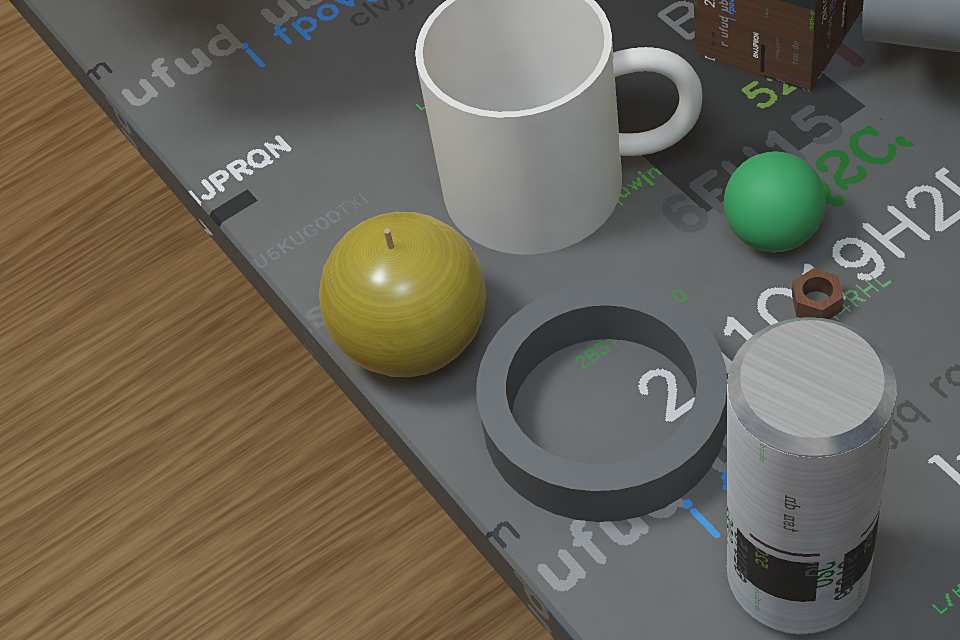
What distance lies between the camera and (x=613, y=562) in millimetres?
667

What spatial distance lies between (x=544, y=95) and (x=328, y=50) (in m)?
0.123

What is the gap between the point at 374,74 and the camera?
2.746 feet

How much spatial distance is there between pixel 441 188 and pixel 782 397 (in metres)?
0.282

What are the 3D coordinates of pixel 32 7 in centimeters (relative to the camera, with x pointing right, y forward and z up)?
(-23.2, 89.5, 16.2)

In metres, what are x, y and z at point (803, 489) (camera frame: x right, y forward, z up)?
(0.103, 0.553, -0.054)

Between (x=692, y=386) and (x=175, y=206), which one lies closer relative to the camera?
(x=692, y=386)

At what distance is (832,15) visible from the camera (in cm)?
78.3

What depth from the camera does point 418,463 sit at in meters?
0.713

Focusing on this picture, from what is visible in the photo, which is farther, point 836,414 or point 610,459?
point 610,459

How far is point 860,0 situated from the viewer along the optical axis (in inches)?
32.10

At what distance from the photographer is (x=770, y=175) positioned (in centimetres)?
71.7

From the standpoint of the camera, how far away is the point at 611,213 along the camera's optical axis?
769 mm

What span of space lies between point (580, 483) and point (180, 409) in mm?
1264

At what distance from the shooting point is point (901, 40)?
72.6 centimetres

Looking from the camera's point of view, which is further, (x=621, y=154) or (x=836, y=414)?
(x=621, y=154)

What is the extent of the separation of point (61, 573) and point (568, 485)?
1215 millimetres
